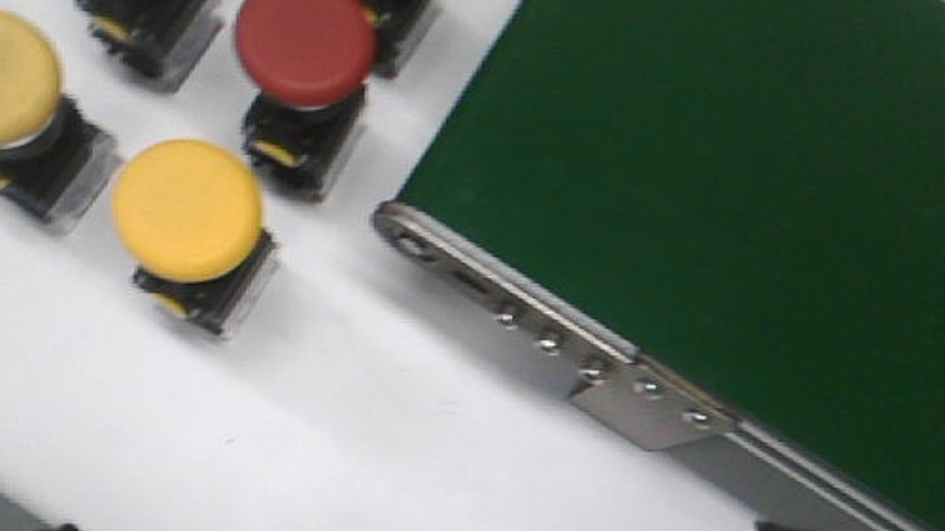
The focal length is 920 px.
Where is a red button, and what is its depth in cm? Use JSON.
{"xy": [305, 33], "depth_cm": 25.2}
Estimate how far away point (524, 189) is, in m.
0.257
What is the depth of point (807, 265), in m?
0.263
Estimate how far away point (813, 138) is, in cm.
27.0
